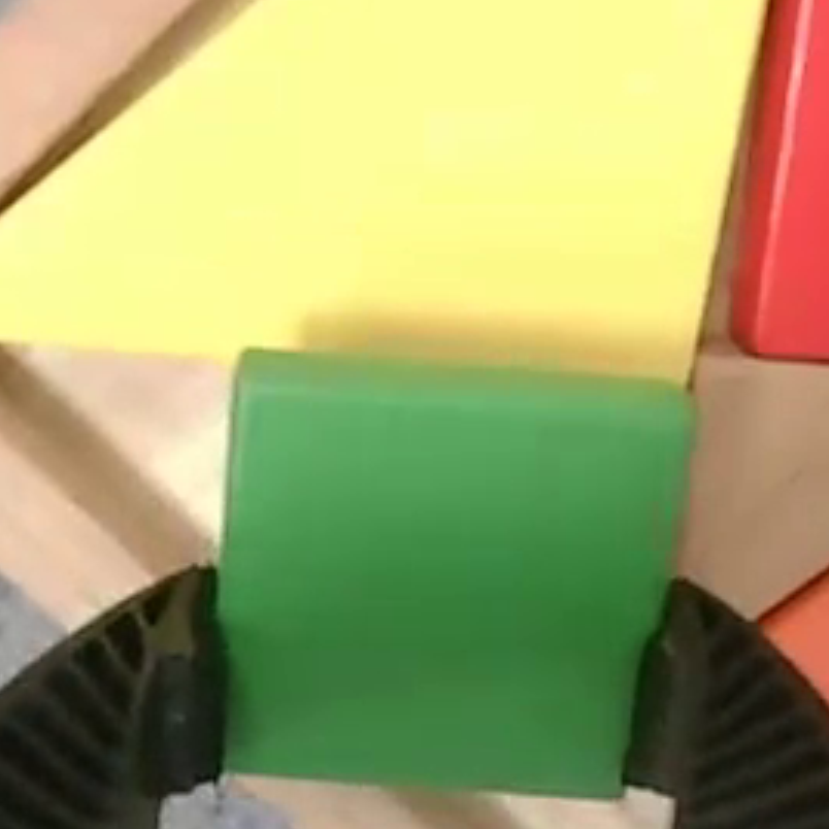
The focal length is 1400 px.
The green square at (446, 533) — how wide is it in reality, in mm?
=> It measures about 35 millimetres.
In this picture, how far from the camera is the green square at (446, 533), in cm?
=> Estimated at 11.0 centimetres.
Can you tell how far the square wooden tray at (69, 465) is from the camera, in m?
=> The square wooden tray at (69, 465) sits about 0.127 metres away.
